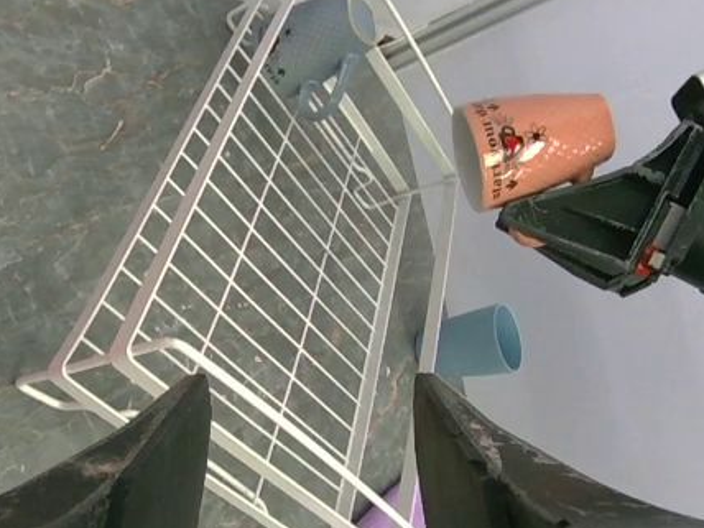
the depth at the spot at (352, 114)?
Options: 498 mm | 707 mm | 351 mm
707 mm
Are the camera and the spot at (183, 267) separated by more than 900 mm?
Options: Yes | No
No
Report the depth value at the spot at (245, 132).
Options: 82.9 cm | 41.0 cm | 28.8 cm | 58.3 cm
58.3 cm
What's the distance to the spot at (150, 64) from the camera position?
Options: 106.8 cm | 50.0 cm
50.0 cm
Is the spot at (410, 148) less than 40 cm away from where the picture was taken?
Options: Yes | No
No
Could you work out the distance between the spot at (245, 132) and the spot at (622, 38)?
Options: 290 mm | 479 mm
479 mm
